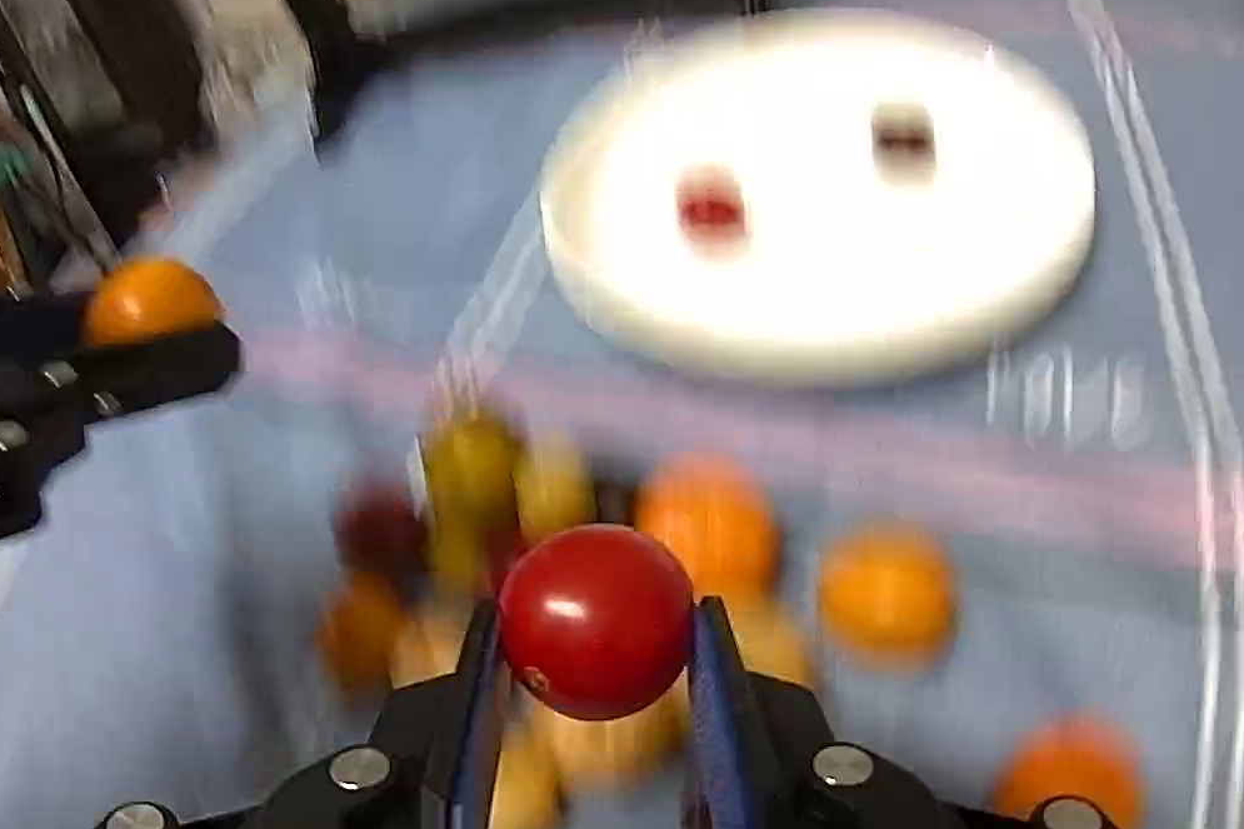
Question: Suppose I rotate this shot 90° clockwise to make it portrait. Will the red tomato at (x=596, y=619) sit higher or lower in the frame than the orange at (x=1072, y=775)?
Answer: higher

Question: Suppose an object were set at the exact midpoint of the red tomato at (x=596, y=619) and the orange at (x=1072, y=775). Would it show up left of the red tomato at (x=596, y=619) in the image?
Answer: no

